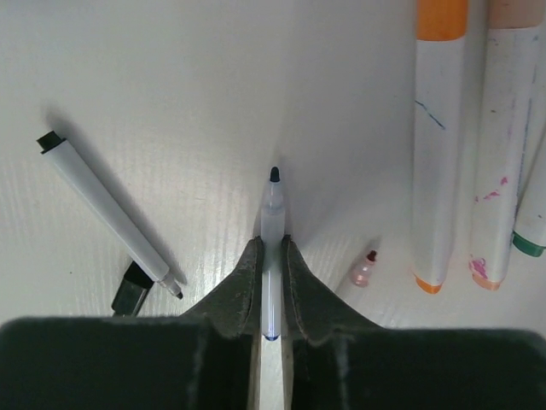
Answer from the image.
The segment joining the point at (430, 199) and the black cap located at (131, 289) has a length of 13 cm.
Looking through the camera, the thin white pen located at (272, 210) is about 14 cm away.
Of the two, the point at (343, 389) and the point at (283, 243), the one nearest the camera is the point at (343, 389).
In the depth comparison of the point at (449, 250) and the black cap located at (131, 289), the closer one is the point at (449, 250).
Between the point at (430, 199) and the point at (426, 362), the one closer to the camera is the point at (426, 362).
